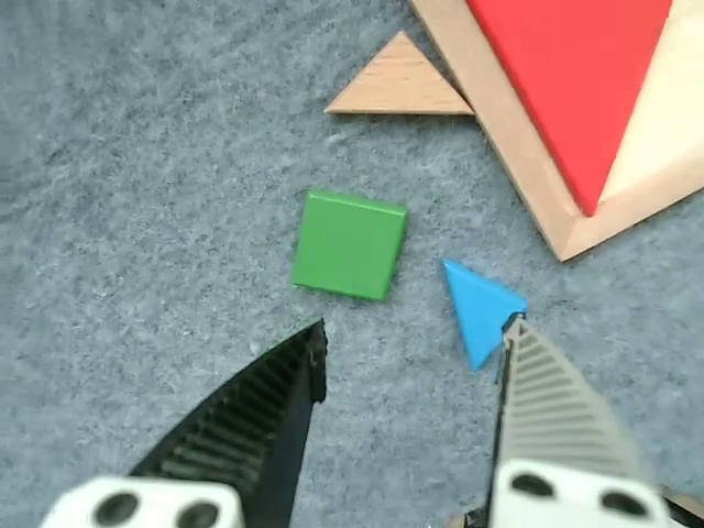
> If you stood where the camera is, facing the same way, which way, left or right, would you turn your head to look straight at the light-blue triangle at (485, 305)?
right
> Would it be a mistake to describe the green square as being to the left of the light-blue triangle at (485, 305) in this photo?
no
